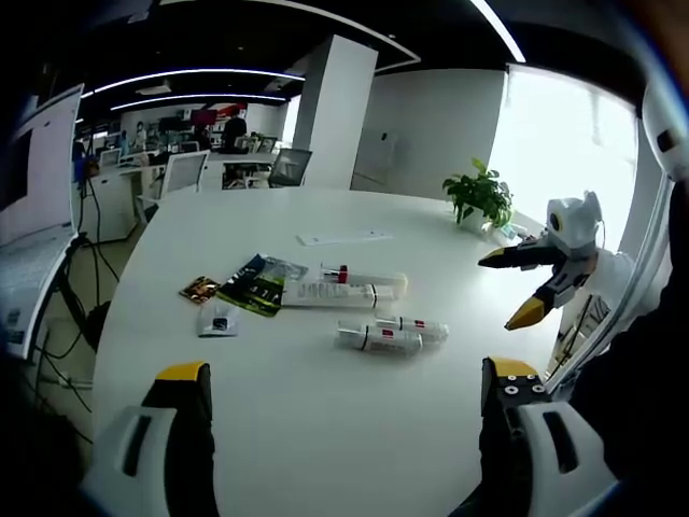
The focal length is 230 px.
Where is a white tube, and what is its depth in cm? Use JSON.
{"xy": [299, 293], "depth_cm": 36.1}
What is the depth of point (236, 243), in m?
0.49
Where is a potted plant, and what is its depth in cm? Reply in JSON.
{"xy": [481, 198], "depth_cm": 91.1}
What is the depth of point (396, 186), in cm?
321.9
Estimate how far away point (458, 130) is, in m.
2.28
